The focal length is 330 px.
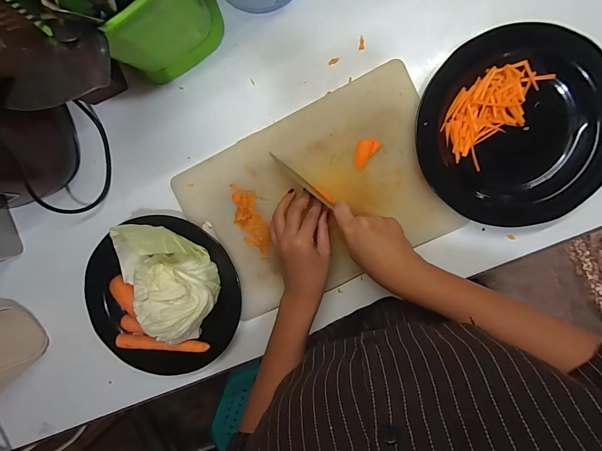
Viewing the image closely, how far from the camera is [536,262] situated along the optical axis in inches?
50.10

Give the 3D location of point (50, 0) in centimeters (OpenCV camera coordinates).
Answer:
(-22.6, -20.3, 29.4)

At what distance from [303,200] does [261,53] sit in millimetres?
206

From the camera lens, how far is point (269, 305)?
477 millimetres

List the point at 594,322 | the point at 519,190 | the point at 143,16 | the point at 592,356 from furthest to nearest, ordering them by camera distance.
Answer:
1. the point at 594,322
2. the point at 519,190
3. the point at 143,16
4. the point at 592,356

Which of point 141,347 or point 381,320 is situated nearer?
point 381,320

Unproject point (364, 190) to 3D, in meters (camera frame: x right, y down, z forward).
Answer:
(0.084, -0.047, 0.429)

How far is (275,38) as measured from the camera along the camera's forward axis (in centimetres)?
43.2

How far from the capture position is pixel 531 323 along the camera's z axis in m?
0.320

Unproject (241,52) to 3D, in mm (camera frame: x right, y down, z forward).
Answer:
(-80, -234, 440)

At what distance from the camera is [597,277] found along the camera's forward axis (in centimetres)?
124.5

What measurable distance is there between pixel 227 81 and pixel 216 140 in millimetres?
81

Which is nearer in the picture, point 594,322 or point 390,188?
point 390,188

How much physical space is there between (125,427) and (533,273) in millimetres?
1930

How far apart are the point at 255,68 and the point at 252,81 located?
0.69 inches

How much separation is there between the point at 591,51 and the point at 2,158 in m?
0.669

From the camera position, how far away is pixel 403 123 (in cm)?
41.4

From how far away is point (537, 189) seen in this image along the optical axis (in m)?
0.397

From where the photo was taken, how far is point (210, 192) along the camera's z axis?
0.464 metres

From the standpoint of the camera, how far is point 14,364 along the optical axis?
0.503 meters

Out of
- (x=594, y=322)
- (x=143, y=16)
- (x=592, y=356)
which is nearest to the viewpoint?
(x=592, y=356)

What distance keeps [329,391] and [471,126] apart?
0.344 m

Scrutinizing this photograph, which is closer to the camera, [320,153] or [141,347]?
[320,153]
